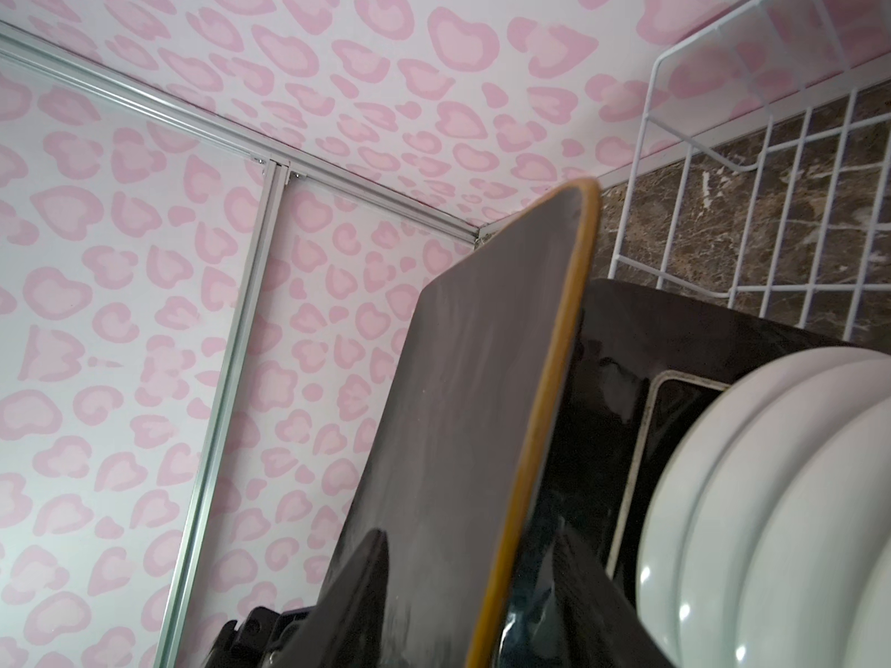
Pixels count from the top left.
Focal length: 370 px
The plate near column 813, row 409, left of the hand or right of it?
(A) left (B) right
(B)

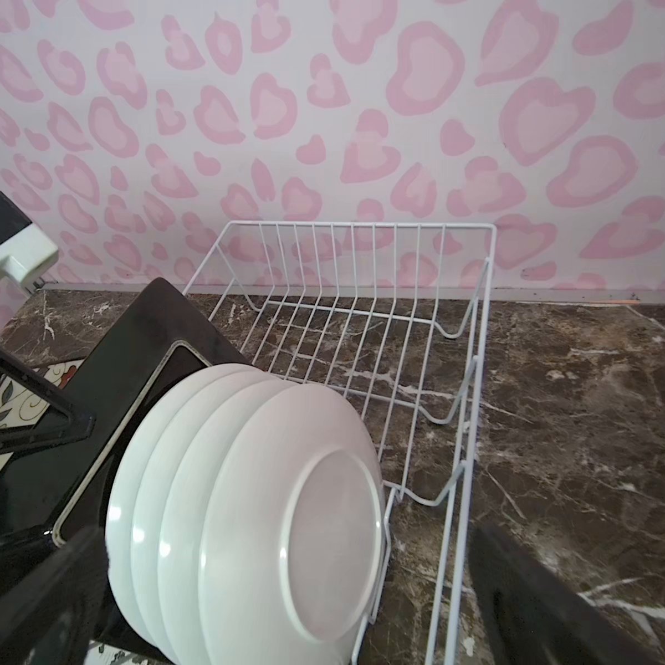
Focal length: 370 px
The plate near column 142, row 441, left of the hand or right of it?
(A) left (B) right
(A)

